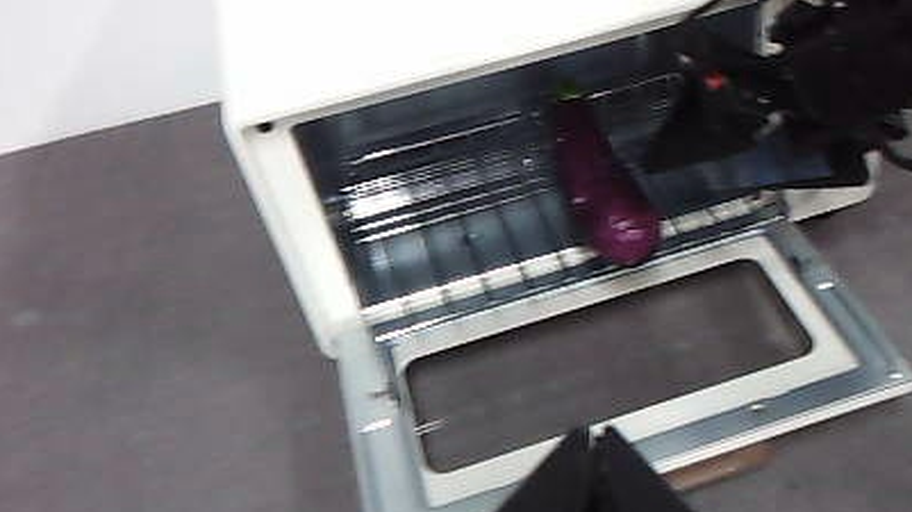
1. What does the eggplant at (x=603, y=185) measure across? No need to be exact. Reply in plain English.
To fit around the eggplant at (x=603, y=185), the fingers should spread 39 mm.
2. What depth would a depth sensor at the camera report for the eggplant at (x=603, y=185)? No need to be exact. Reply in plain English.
From the viewpoint of this photo, the eggplant at (x=603, y=185) is 569 mm away.
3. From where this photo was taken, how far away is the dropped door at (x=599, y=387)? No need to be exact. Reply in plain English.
The distance between the lens and the dropped door at (x=599, y=387) is 619 mm.
